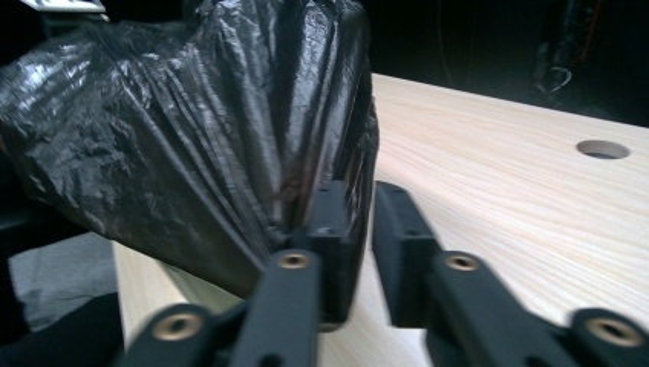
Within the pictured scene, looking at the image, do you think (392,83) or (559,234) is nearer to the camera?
(559,234)

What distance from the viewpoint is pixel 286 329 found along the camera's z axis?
51 mm

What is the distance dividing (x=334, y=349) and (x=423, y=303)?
0.178 m

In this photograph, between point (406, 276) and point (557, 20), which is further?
point (557, 20)

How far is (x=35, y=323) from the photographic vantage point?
45.88 inches

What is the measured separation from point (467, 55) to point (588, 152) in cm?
139.1

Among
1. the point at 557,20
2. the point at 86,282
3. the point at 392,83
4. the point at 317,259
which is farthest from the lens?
the point at 557,20

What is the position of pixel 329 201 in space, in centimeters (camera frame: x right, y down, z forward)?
(0.2, 0.5, 8.9)

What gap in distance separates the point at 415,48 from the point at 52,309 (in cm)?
188.6

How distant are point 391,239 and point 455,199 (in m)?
0.295

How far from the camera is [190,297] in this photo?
28.2 cm

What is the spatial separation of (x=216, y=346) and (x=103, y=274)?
1.579 meters

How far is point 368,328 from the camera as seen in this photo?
241 mm

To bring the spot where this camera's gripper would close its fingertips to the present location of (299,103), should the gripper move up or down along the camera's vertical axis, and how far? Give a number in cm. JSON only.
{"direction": "up", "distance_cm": 4.5}

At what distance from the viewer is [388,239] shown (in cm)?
8.4

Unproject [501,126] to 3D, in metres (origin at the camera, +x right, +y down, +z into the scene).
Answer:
(0.255, -0.082, 0.476)

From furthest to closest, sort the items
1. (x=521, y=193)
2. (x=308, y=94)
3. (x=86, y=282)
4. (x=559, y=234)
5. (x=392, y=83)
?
1. (x=86, y=282)
2. (x=392, y=83)
3. (x=521, y=193)
4. (x=559, y=234)
5. (x=308, y=94)

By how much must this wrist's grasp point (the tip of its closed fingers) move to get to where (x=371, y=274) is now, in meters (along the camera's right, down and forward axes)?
(0.031, 0.071, 0.169)

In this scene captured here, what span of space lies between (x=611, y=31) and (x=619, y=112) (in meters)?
0.406

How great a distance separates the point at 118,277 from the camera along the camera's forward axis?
0.317 m

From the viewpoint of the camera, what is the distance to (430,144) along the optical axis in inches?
18.05

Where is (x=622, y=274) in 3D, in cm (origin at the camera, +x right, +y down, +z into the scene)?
(22.3, 6.8, 24.7)

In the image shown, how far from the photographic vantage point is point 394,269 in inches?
3.04

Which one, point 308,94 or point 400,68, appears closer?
point 308,94

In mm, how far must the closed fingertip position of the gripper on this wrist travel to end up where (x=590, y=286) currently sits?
237

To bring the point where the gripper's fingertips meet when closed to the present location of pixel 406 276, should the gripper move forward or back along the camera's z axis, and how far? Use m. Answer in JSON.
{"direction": "back", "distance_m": 0.038}

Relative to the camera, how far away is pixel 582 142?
0.408m
